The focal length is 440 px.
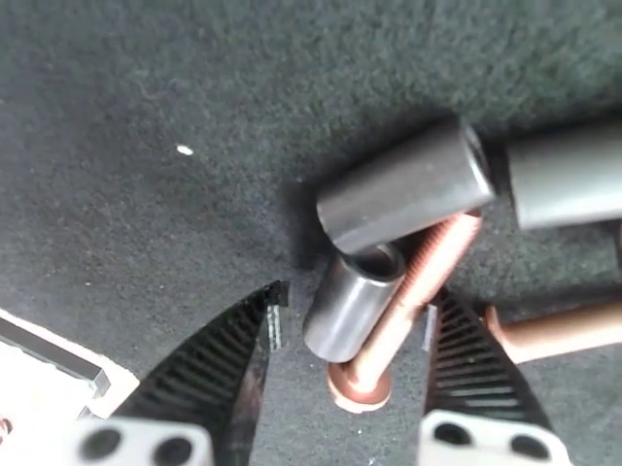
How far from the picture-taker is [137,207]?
136 millimetres

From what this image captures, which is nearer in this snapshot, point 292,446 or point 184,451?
point 184,451

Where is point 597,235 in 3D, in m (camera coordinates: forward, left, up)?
(0.109, -0.072, -0.002)

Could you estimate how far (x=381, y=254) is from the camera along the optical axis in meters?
0.118

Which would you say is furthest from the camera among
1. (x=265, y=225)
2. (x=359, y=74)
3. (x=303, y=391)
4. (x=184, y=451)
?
(x=303, y=391)

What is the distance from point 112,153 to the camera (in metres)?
0.124

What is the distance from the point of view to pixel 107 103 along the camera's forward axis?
0.115 meters

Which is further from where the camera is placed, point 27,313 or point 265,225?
point 27,313

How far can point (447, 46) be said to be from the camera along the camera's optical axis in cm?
9.0

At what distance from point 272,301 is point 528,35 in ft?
0.277

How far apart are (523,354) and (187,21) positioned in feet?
0.407

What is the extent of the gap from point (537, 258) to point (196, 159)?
94 millimetres

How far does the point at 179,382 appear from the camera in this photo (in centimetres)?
9.1

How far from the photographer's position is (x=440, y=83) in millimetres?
95

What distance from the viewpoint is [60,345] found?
20.0 cm

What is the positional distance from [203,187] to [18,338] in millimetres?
139

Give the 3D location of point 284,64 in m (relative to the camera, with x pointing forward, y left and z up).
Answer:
(0.099, 0.005, 0.036)
